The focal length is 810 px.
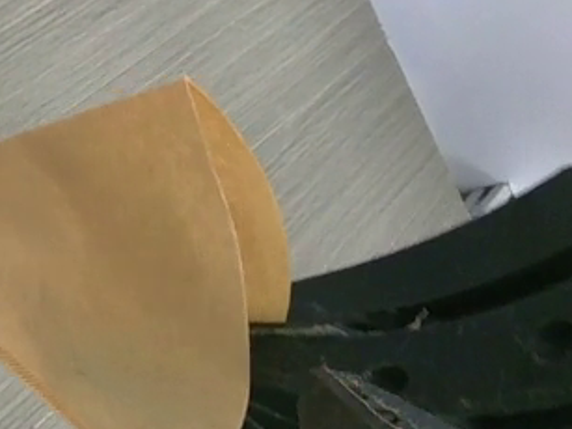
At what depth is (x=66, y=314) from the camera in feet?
0.55

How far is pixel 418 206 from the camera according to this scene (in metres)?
0.62

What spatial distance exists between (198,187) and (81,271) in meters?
0.04

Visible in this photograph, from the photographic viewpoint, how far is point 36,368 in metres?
0.19

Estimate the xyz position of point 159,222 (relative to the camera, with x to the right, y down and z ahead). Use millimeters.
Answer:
(-23, 1, 147)

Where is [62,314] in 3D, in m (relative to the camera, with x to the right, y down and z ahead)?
(-0.048, 0.021, 0.168)

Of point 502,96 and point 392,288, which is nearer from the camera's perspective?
point 392,288

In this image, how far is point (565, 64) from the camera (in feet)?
2.04

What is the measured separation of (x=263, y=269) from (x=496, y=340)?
0.149ft

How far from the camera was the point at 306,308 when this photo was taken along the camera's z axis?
0.19m

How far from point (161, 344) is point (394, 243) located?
441 millimetres

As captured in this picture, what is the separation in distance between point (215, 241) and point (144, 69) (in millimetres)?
329

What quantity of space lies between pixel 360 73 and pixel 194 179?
465 mm

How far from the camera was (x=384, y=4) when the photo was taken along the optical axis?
0.65m

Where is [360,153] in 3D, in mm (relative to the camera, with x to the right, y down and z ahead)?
(47, -40, 581)

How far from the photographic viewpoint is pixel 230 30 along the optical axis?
50.8 centimetres

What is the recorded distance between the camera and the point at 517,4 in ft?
2.02

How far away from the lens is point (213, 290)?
152 millimetres

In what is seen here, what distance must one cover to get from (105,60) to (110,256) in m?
0.30

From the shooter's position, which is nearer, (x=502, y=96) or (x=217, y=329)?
(x=217, y=329)

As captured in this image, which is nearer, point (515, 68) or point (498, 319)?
point (498, 319)

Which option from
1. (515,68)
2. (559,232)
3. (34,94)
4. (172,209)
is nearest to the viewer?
(172,209)

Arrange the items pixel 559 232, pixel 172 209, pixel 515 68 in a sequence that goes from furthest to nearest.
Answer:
pixel 515 68 → pixel 559 232 → pixel 172 209
